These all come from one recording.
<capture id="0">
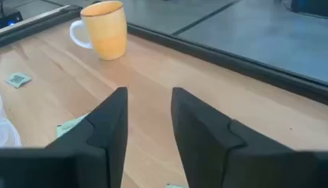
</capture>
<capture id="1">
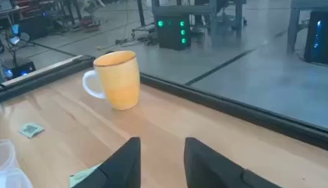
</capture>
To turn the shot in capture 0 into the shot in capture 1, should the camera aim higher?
yes

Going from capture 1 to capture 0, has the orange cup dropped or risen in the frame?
risen

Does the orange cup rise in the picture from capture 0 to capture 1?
no

